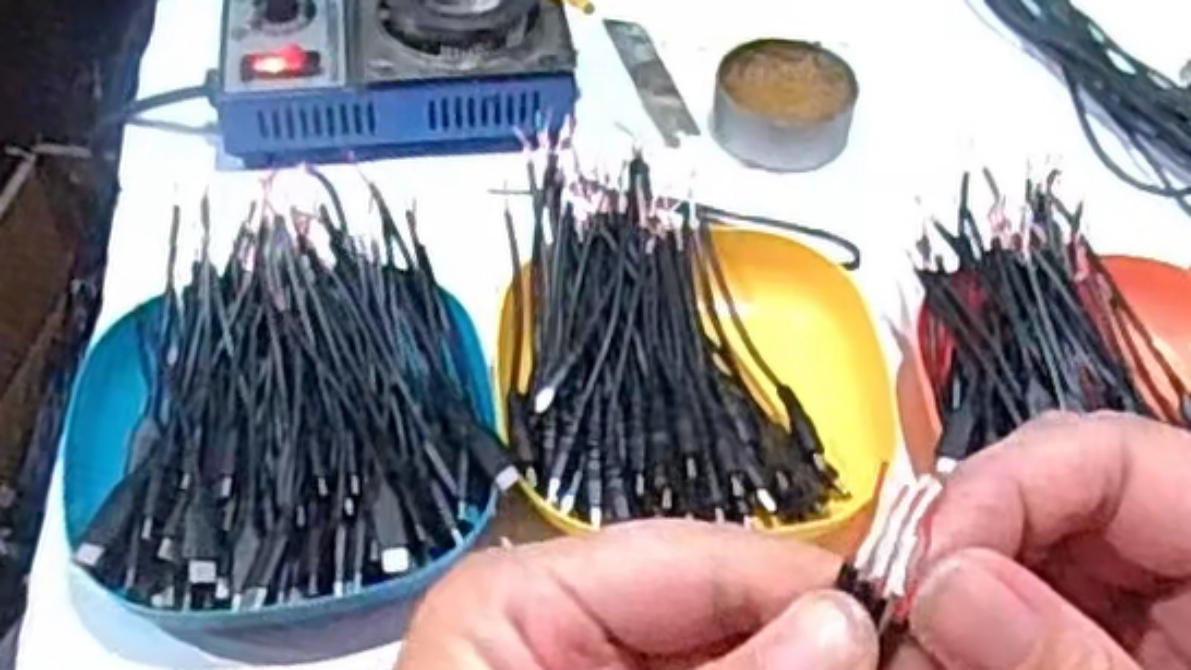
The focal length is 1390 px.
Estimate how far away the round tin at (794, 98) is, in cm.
63.2
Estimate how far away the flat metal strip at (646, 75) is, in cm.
65.5
